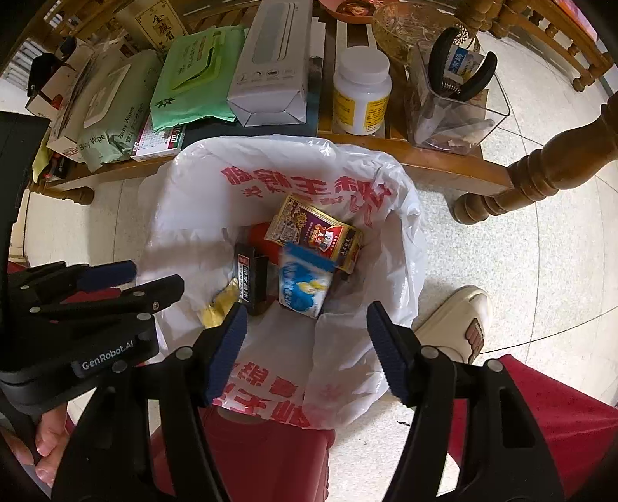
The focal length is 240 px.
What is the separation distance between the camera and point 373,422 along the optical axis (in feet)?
1.198

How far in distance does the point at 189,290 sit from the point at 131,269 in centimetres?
9.7

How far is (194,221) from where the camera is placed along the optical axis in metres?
0.228

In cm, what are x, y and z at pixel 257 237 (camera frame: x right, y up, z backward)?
(-7.2, 2.0, -33.1)

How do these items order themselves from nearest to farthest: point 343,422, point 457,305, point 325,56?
1. point 343,422
2. point 325,56
3. point 457,305

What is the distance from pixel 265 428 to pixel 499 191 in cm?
44.6

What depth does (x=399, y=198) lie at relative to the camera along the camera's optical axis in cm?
16.6

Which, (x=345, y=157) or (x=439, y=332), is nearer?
(x=345, y=157)

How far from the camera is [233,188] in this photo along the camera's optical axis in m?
0.255

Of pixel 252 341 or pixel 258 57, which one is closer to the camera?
pixel 258 57

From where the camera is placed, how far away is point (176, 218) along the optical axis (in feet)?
0.666

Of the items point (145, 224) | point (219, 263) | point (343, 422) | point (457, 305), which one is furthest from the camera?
point (457, 305)

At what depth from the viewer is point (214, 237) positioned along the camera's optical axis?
10.69 inches

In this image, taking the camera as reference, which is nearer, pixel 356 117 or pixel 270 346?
pixel 356 117

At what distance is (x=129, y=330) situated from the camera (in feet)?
0.237

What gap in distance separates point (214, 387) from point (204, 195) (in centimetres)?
20.3

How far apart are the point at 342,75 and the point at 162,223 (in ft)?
0.650

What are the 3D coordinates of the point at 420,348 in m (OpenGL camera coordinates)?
(0.041, -0.036, -0.076)

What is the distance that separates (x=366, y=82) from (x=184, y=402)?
0.678ft

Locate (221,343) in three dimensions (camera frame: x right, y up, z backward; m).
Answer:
(-0.034, -0.036, -0.084)

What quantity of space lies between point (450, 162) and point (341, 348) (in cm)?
22.1

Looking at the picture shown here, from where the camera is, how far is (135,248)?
42.6 cm

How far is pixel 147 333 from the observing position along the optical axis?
0.255 ft
